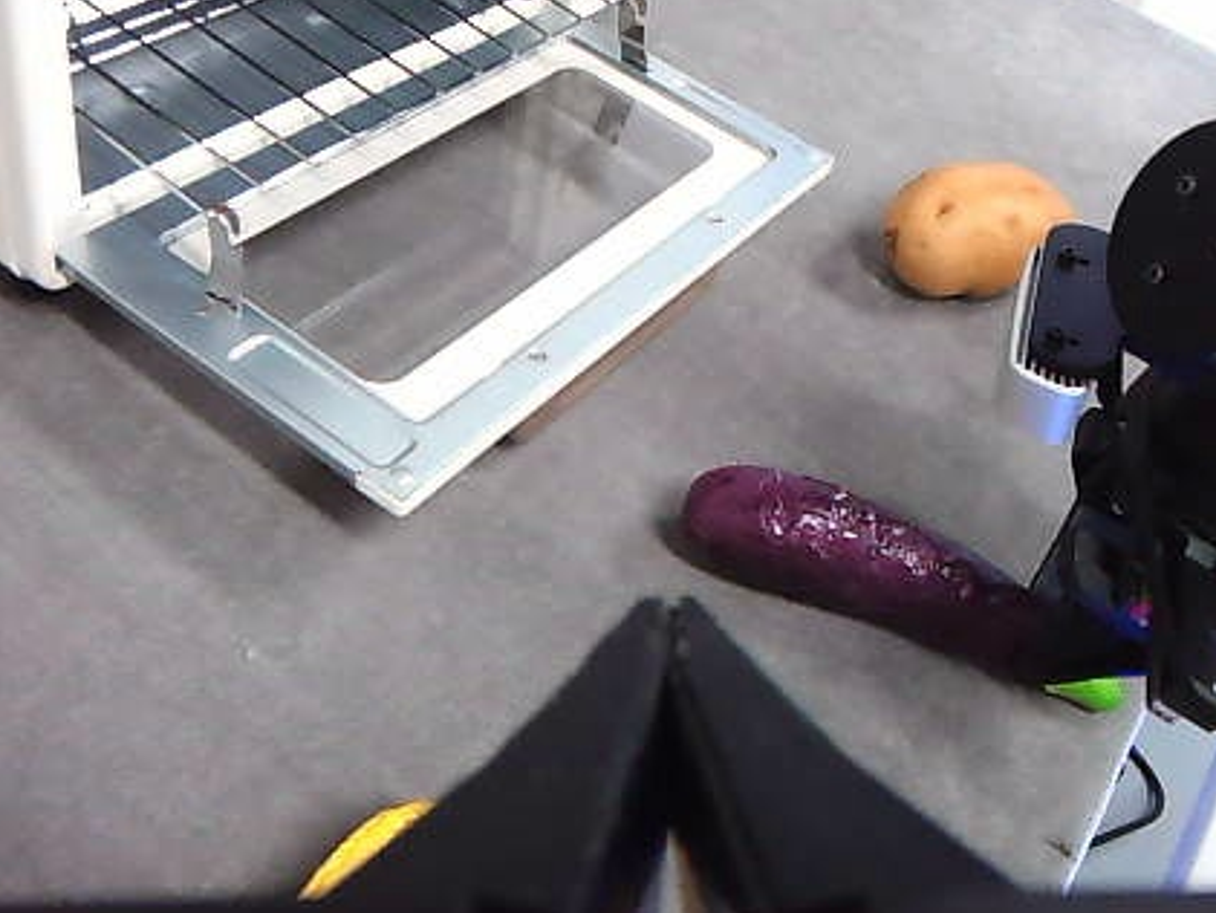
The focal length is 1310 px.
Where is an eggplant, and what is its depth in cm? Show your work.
Pixel: (795, 535)
Edges: (894, 632), (929, 534)
Size in the image = √((929 − 894)² + (632 − 534)²) = 104 px
True size ≈ 3.8 cm
Distance from the camera = focal length × true size ÷ size in the image = 1310 × 3.8 ÷ 104 = 47.9 cm
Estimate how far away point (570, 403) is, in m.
0.520
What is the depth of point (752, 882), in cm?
8.0
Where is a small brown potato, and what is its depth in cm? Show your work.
Pixel: (963, 232)
Edges: (979, 163), (979, 296)
Size in the image = 296 − 163 = 133 px
True size ≈ 6.1 cm
Distance from the camera = focal length × true size ÷ size in the image = 1310 × 6.1 ÷ 133 = 60.1 cm
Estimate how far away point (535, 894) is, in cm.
7.7
